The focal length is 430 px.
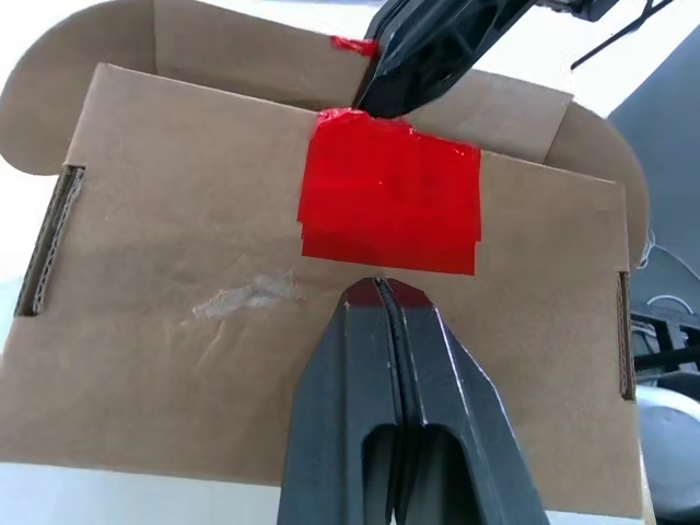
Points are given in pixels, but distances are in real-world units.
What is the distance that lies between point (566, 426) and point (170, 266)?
103 millimetres

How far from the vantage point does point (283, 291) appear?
0.333ft

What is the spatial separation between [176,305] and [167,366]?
1.3 centimetres

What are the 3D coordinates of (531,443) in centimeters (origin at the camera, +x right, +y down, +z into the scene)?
(4.4, 4.3, 10.3)

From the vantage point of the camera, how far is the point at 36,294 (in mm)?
90

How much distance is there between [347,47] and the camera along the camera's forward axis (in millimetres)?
146

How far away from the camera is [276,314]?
0.326 ft

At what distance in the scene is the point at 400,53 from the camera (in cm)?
12.0

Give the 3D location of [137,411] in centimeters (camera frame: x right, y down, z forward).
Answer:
(-4.3, 3.0, 8.7)

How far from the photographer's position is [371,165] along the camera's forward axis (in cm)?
11.7

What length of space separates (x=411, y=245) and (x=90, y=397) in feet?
0.26

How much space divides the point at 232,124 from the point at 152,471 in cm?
8.3

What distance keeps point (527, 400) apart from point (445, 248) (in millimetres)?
43

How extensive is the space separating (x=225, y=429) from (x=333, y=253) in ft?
0.15

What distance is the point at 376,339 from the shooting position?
0.07 meters

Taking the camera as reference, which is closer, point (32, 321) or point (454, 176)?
point (32, 321)

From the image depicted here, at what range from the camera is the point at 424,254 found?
113 millimetres

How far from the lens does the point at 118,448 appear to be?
84 millimetres

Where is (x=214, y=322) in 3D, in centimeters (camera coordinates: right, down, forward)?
(-3.0, 1.3, 9.6)
